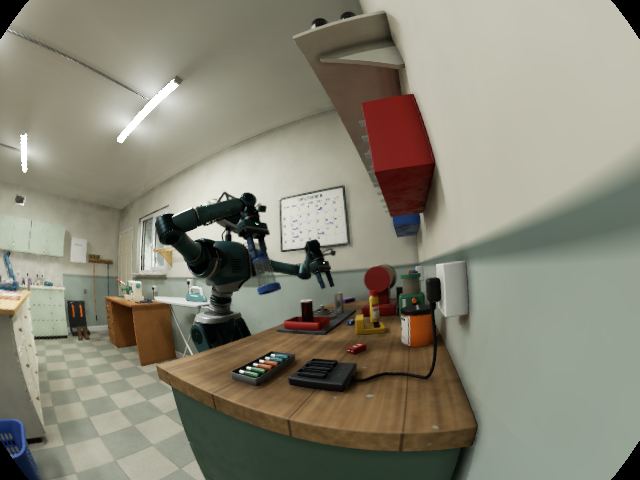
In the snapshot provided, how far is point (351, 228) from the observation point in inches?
67.87

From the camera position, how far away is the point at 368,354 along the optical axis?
0.509m

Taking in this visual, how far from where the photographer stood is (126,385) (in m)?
1.326

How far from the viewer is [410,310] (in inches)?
20.89

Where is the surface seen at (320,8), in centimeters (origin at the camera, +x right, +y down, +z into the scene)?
(0.3, -139.7, 86.3)

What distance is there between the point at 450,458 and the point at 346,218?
162.6cm

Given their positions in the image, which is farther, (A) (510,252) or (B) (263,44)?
(B) (263,44)

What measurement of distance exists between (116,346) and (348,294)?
11.659 feet

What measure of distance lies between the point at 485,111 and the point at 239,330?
1.340 meters

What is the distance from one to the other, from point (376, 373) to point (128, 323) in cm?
388.9

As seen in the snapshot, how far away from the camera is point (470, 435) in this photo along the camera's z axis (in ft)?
0.534

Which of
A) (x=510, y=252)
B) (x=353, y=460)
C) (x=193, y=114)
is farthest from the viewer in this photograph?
(x=193, y=114)

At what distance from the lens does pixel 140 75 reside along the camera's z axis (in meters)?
1.035

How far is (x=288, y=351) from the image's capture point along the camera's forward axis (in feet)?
1.888

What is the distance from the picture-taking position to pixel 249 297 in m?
2.005

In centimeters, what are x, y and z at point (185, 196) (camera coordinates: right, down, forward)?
(-176.3, -57.0, 258.8)

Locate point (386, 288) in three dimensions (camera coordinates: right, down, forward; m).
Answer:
(0.305, 0.223, 0.998)

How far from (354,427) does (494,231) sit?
0.948 feet

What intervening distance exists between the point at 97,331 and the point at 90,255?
1514mm

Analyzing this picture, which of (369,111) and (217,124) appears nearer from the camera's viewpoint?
(369,111)

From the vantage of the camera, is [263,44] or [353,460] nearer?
[353,460]

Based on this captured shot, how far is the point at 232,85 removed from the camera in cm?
146.0

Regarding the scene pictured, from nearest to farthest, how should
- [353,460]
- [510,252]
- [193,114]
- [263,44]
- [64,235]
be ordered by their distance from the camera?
[510,252], [353,460], [263,44], [193,114], [64,235]
